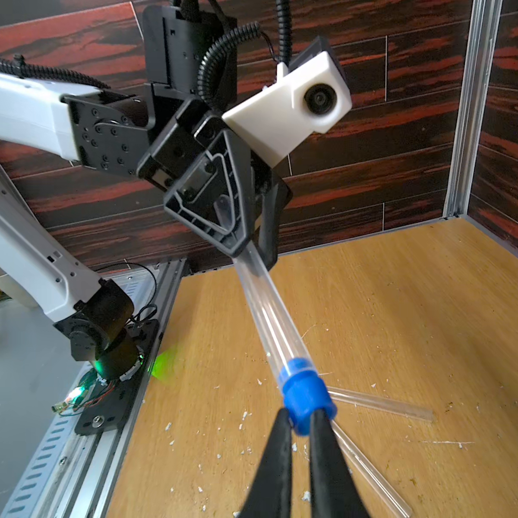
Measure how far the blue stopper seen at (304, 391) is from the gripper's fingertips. Estimated at 1.0 cm.
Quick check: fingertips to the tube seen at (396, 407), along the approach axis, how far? Close to 19.6 cm.
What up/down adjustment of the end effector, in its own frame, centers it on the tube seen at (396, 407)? Move 24.6 cm down.
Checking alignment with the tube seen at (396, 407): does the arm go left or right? That's right.
